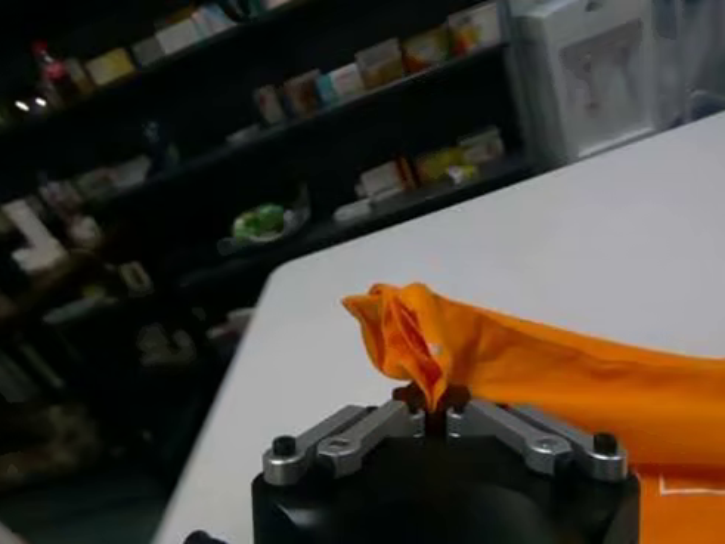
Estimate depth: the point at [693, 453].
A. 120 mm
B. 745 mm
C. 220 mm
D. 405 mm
C. 220 mm
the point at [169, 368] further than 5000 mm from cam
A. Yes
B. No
B. No
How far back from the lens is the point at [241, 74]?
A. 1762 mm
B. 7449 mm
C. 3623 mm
A. 1762 mm
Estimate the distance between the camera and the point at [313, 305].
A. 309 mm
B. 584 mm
B. 584 mm
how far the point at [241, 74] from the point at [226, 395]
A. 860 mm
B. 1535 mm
B. 1535 mm
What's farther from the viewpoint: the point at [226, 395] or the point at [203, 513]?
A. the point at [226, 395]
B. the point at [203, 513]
A. the point at [226, 395]
